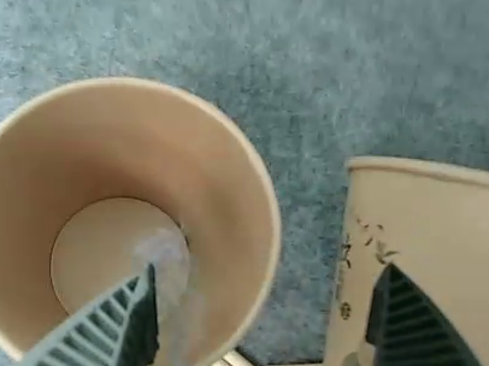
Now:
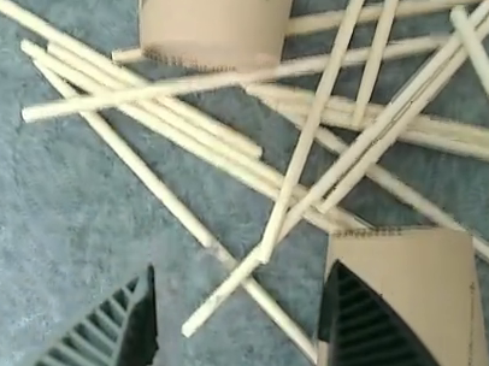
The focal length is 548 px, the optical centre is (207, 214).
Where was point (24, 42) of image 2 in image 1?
out of view
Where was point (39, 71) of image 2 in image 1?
out of view
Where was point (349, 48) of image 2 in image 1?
out of view
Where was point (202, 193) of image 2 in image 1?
out of view
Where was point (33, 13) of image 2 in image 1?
hidden
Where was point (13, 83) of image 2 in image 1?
out of view
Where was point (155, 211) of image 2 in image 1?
out of view
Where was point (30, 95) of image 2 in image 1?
out of view
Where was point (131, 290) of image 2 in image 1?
on the gripper
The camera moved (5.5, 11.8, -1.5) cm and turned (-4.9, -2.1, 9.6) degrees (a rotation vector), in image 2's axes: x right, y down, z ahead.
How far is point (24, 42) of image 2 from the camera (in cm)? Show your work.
Same point in image 1: out of view, so can't triangulate
Estimated depth ≈ 21.8 cm
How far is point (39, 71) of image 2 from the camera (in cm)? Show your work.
Same point in image 1: out of view, so can't triangulate
Estimated depth ≈ 22.0 cm
